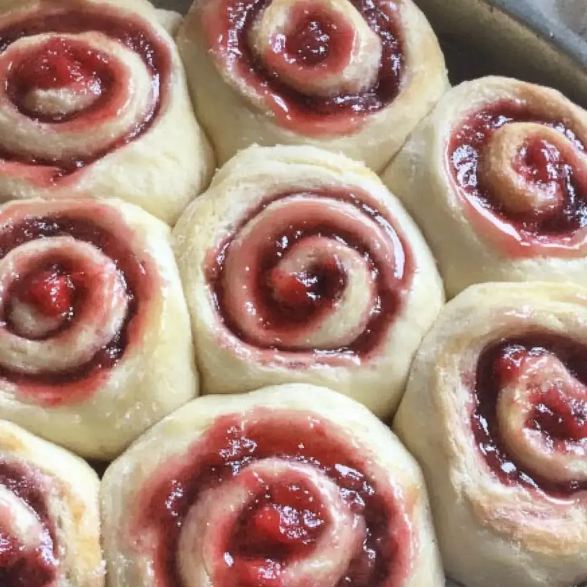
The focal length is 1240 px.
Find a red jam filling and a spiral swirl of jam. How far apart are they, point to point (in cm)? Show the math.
Red jam filling: at (316, 280), depth ≈ 33.8 cm
Spiral swirl of jam: at (313, 277), depth ≈ 33.7 cm
Gap in the image plane ≈ 0.1 cm
Depth gap = 33.8 − 33.7 = 0.1 cm
Distance = √(gap in the image plane² + depth gap²) = √(0.1² + 0.1²) = 0.1 cm
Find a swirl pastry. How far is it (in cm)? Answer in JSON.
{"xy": [304, 277], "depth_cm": 33.6}
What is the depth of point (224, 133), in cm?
37.4
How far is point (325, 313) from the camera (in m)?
0.334
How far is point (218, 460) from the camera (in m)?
0.317
